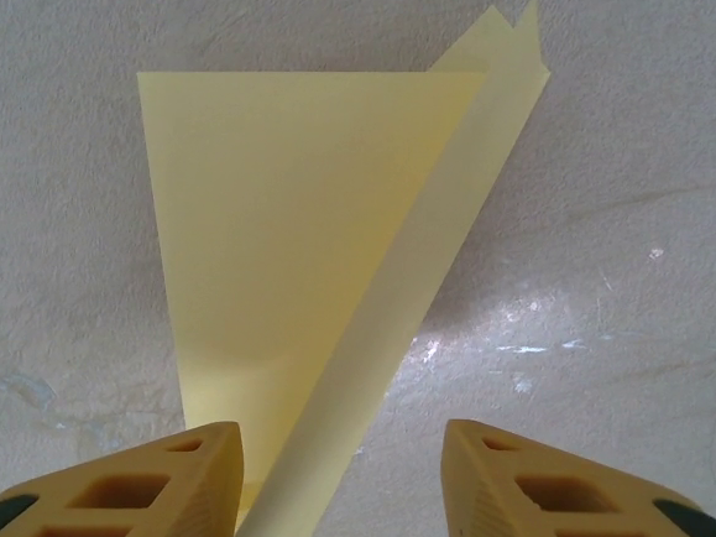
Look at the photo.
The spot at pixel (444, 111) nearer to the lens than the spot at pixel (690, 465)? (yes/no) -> Yes
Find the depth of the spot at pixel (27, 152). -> 0.106 m
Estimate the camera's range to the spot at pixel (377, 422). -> 0.128 m
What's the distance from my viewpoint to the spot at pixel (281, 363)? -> 0.120 m
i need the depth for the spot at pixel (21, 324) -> 0.120 m
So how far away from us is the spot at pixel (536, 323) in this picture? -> 0.118 m
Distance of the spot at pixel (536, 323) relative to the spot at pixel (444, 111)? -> 0.055 m
